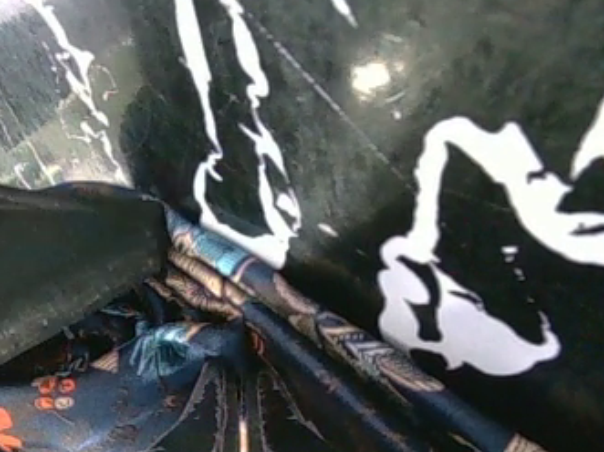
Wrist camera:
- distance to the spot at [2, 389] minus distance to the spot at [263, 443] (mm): 29
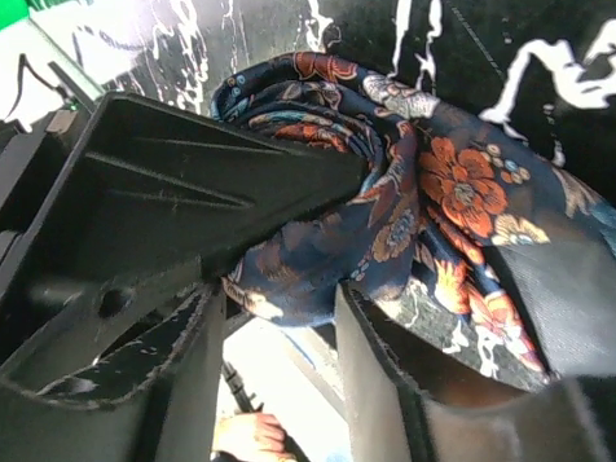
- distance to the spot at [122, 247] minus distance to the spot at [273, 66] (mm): -32
